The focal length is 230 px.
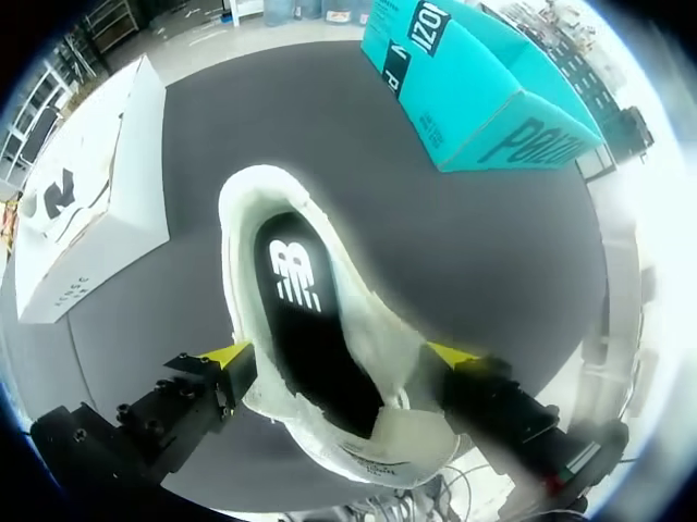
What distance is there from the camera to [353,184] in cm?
23.2

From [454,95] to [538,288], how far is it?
295 mm

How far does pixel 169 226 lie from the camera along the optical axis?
0.662 ft

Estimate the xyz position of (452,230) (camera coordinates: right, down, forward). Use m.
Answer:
(0.127, -0.039, 0.241)

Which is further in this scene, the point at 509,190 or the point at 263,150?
the point at 509,190

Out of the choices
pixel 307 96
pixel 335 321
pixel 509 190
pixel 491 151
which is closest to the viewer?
pixel 335 321

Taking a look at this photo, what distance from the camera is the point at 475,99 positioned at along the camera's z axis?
0.14m

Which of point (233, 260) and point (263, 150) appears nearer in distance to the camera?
point (233, 260)

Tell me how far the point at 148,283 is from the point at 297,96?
0.961 ft

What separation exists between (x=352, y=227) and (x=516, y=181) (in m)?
0.29

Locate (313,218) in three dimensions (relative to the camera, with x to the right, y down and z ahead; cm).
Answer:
(-1.7, -2.8, 13.6)

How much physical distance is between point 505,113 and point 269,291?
253 mm

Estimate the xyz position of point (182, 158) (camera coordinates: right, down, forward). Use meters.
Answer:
(-0.196, -0.130, 0.211)

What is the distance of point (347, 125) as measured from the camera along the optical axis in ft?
0.79

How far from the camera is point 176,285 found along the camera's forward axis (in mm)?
197

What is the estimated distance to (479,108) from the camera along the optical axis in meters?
0.14

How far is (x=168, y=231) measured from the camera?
0.20 meters

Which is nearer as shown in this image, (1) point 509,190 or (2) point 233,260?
(2) point 233,260

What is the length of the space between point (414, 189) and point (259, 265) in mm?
182

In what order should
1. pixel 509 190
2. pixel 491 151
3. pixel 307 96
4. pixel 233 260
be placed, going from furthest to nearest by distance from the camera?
pixel 509 190, pixel 307 96, pixel 491 151, pixel 233 260

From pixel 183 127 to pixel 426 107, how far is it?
1.025 ft

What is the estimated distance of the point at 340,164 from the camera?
23.3cm

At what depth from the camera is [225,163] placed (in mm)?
218
